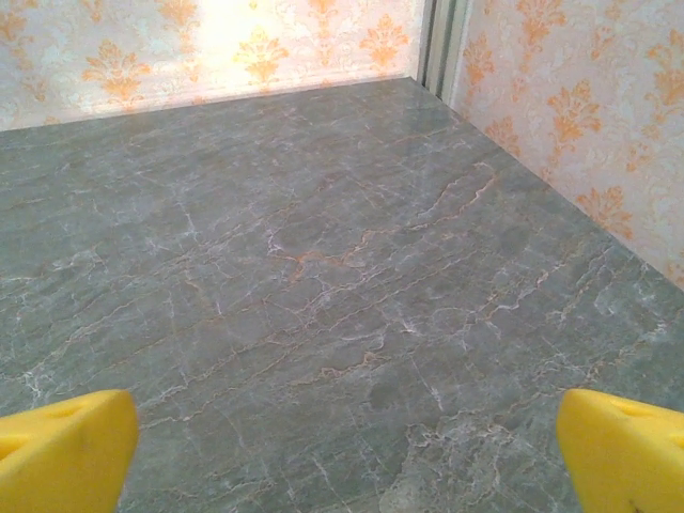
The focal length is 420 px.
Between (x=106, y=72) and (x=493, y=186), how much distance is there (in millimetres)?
376

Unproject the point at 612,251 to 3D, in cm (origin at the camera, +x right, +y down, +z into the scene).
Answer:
(17.6, -0.1, 27.4)

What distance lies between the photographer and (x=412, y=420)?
0.19 m

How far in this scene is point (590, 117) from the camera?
0.34 meters

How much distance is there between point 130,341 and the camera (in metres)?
0.22

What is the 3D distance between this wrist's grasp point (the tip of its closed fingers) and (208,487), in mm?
110

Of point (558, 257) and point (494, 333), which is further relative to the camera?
point (558, 257)

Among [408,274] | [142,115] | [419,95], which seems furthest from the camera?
[419,95]

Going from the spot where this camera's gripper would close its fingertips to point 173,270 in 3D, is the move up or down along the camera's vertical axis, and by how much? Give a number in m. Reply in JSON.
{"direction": "up", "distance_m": 0.024}

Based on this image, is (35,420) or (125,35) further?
(125,35)

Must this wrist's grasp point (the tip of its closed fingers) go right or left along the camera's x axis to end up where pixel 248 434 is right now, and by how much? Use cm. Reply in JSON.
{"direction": "left", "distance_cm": 4.3}

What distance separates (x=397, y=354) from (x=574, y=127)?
273 millimetres

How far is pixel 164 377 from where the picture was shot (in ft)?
0.67

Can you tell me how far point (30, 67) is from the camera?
378 millimetres

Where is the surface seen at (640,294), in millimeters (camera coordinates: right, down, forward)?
(175, 25, 247)

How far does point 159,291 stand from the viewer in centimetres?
24.4

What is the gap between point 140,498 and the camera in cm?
16.4

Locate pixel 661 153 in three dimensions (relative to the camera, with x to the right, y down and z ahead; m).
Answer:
(0.224, -0.071, 0.294)

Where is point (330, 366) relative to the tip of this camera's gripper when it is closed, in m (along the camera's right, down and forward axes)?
(-0.008, 0.021, 0.116)

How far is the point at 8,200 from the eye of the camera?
1.008ft

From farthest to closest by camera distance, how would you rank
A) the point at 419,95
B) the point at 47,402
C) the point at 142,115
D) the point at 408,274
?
1. the point at 419,95
2. the point at 142,115
3. the point at 408,274
4. the point at 47,402

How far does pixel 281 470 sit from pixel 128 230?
0.20 m

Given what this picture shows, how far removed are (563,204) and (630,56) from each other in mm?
115

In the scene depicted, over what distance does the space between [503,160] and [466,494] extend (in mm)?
274

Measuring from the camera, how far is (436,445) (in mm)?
181

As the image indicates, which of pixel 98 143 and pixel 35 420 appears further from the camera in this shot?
pixel 98 143

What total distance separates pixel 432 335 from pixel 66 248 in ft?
0.78
